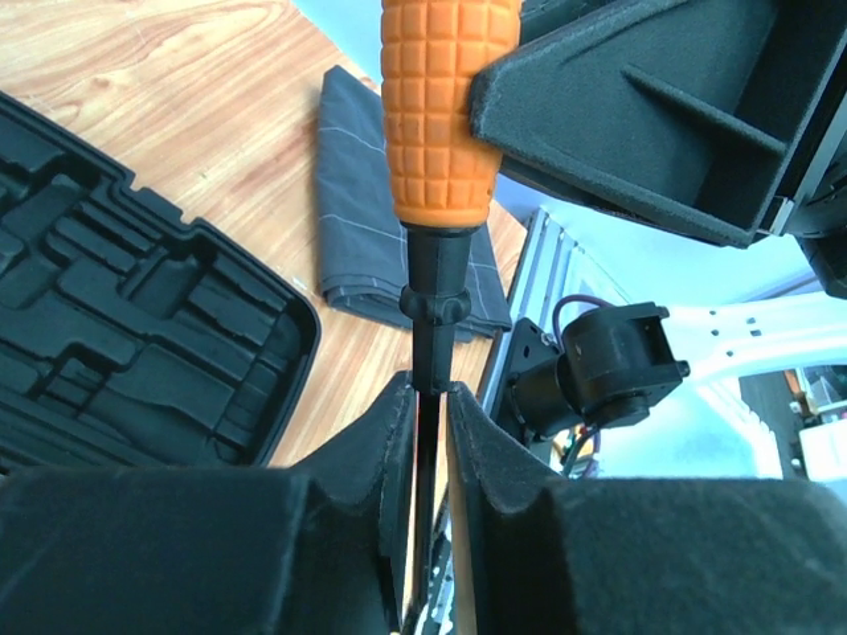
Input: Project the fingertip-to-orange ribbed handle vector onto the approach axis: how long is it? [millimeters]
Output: around 13 mm
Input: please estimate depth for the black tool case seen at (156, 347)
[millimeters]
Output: around 285 mm
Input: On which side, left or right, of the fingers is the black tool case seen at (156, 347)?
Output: left
